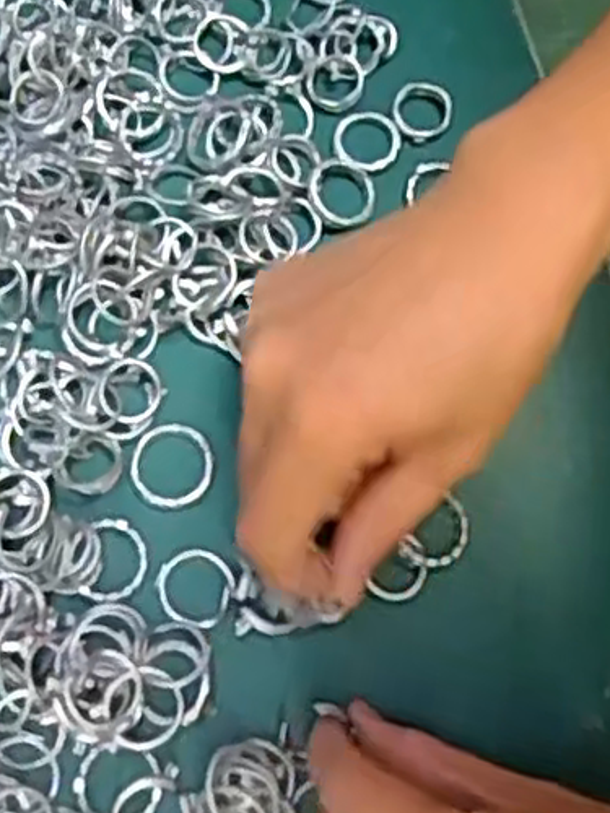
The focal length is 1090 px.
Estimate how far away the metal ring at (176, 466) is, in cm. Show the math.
Edge pixels: (171, 423), (171, 510)
Actual span ≈ 2.6 cm
Apparent span = 510 − 423 = 87 px
Distance = focal length × actual span ÷ apparent span = 1090 × 2.6 ÷ 87 = 32.6 cm
